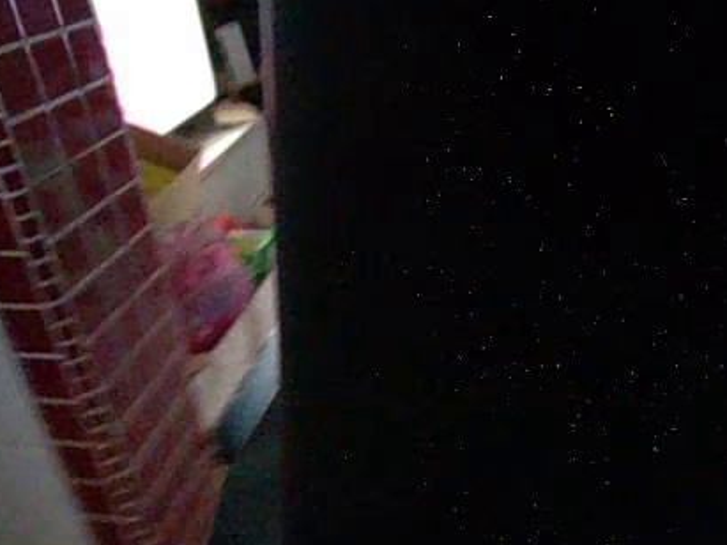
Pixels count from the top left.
point (x=181, y=499)-the red-tiled column at (x=22, y=246) closer to camera = the red-tiled column at (x=22, y=246)
measured depth of point (x=363, y=402) = 0.067 m
distance from point (x=550, y=333) to the red-tiled column at (x=22, y=246) = 0.540 m
point-to-point distance point (x=305, y=402)–point (x=363, y=402) = 0.005 m
point (x=305, y=402) observed depth = 0.066 m
depth to point (x=550, y=333) = 0.065 m
